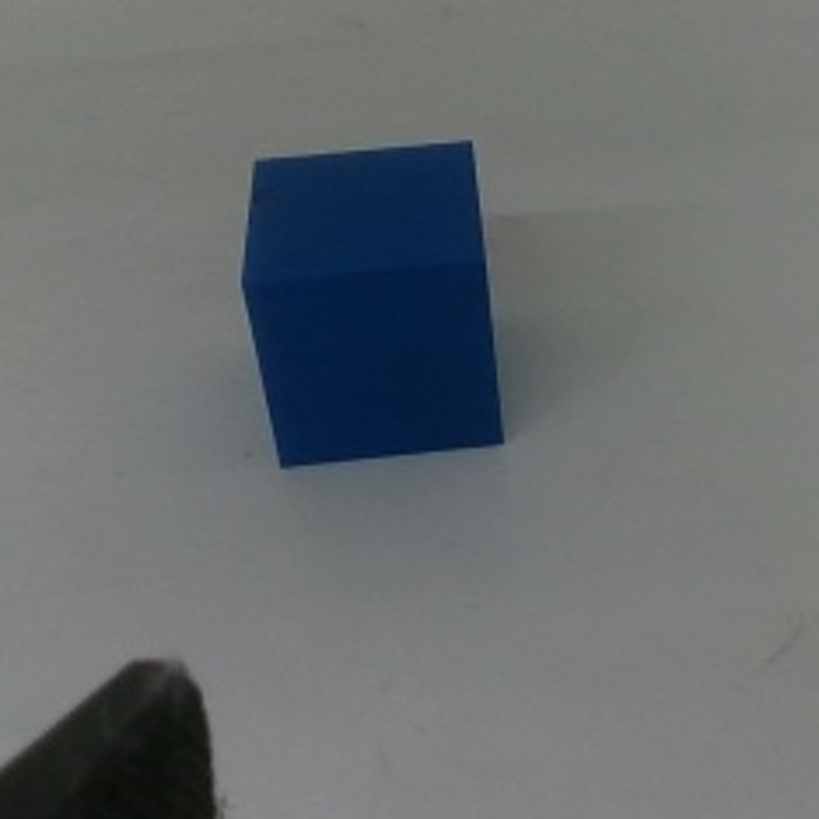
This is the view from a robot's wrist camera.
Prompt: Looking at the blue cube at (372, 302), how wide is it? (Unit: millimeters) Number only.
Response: 50

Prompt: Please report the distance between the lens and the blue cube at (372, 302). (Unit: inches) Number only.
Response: 13

